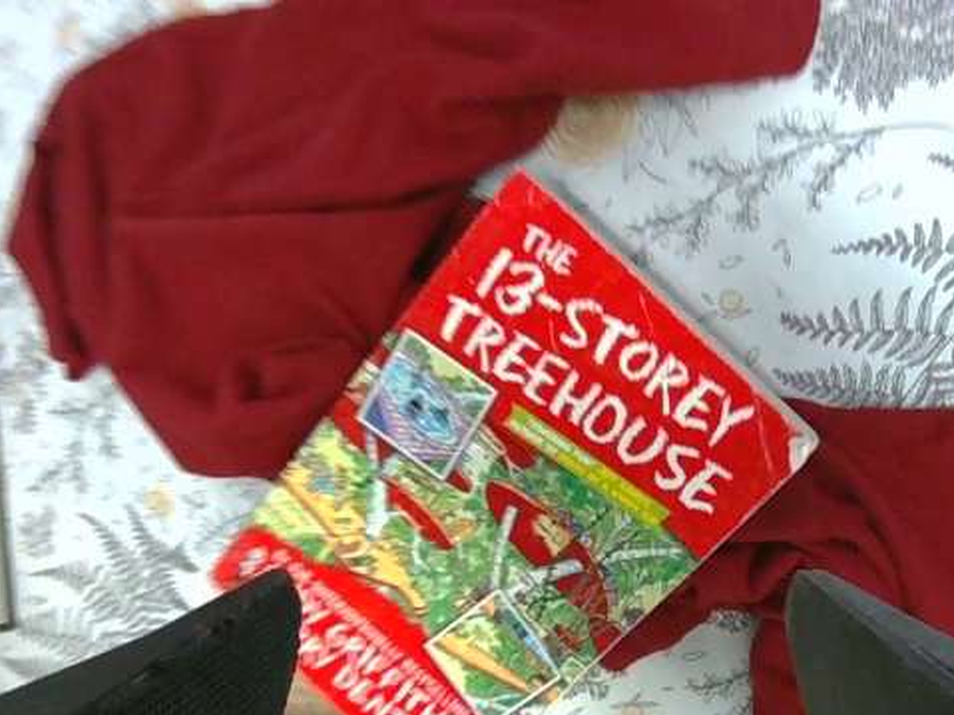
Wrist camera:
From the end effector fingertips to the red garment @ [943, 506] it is 7.8 inches.
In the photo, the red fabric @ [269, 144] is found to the left of the gripper.
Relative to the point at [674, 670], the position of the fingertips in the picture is higher.
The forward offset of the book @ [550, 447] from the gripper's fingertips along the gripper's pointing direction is 4.8 inches.
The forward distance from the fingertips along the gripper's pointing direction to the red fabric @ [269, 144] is 9.9 inches.
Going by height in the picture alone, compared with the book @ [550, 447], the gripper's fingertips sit lower.
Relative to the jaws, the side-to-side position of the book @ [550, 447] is 0.1 inches to the right.
